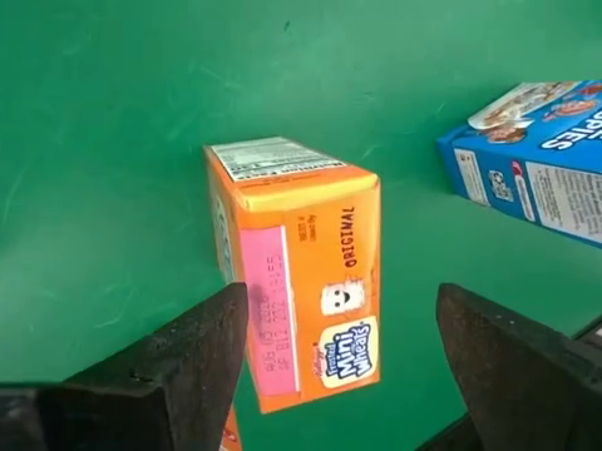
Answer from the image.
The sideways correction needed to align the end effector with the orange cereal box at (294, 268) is 1.4 cm left.
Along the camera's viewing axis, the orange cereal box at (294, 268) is 11.4 cm out.
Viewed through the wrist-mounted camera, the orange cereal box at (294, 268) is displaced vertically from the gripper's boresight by 0.6 cm up.
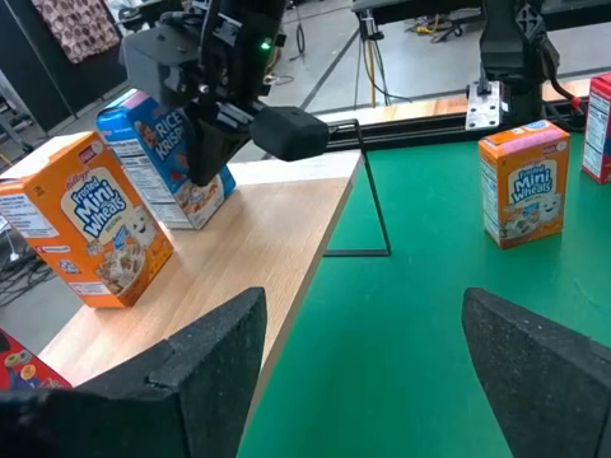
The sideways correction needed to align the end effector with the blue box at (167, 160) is 15.2 cm left.
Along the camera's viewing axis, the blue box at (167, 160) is 36.0 cm out.
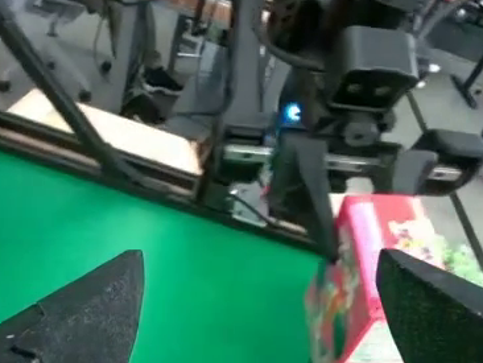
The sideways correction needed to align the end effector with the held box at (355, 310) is 5.3 cm right.
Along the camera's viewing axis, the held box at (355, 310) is 21.9 cm out.
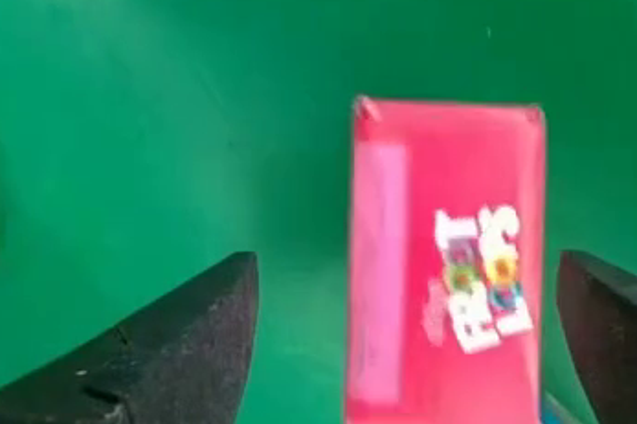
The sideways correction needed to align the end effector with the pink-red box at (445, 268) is 0.6 cm right.
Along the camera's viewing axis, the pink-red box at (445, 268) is 12.5 cm out.
